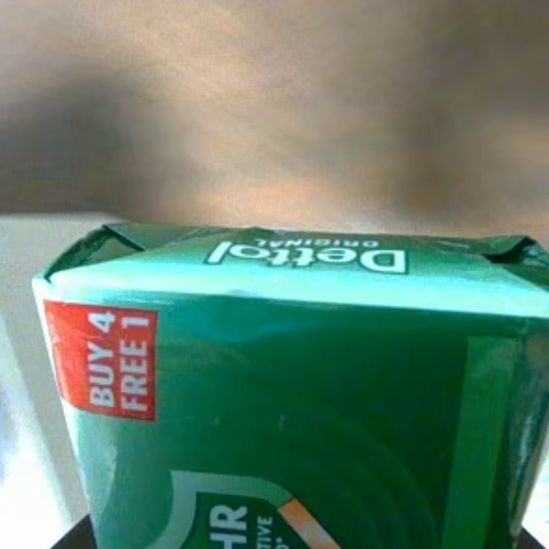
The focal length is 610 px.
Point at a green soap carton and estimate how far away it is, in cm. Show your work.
Position in the image: (312, 376)
Endpoints: (73, 439), (546, 439)
Size in the image = 546 - 73 = 473 px
Actual size ~ 4.7 cm
Depth = focal length * actual size / size in the image = 610 * 4.7 / 473 = 6.1 cm
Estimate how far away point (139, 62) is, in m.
0.219
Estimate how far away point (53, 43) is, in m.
0.227
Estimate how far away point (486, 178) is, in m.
0.195
